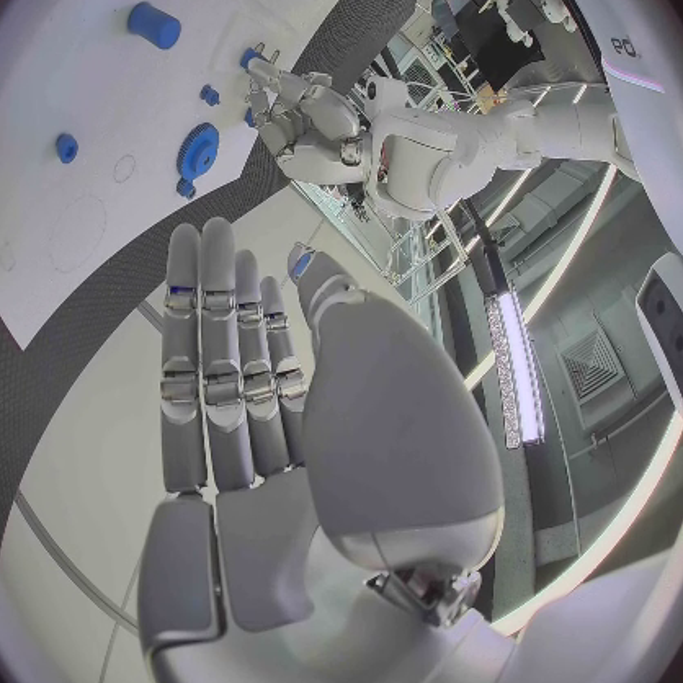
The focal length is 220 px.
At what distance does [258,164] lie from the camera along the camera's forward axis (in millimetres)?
399

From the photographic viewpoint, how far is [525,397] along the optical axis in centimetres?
47.3

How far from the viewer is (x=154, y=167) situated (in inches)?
5.93

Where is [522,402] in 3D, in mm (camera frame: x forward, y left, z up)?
(476, -487, -134)

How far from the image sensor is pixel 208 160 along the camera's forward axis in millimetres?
209

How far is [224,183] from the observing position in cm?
32.8

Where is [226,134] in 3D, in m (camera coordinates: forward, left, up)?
(0.228, 0.158, 0.231)

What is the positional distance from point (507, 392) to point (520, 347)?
111 mm

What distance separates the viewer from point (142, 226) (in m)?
0.19

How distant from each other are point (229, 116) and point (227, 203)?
213mm

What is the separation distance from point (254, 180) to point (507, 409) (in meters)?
0.80

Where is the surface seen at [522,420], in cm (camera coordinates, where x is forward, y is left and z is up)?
(46.0, -47.8, -16.8)

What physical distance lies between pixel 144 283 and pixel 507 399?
0.84 m

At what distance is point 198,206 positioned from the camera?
296mm

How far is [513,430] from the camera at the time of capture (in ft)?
1.53

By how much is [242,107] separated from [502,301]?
74.3 centimetres

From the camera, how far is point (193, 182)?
0.792ft
